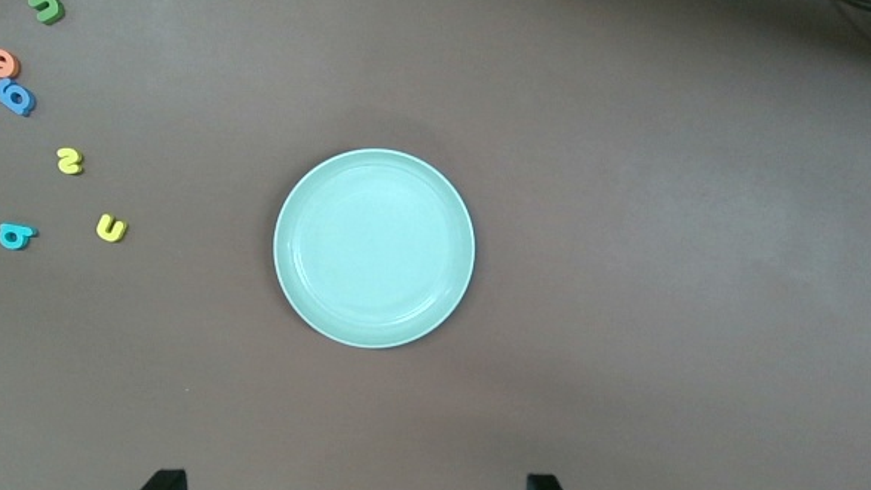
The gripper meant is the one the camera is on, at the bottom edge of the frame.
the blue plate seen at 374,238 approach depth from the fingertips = 0.432 m
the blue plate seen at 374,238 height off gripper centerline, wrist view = 0.050 m up
